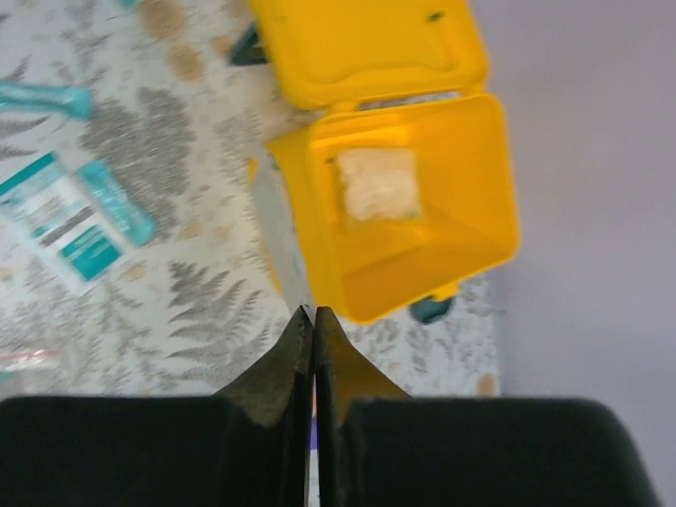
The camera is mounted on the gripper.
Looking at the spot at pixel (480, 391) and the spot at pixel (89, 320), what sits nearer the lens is the spot at pixel (89, 320).
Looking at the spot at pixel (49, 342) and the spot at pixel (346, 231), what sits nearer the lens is the spot at pixel (49, 342).
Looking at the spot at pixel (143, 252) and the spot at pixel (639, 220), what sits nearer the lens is the spot at pixel (143, 252).
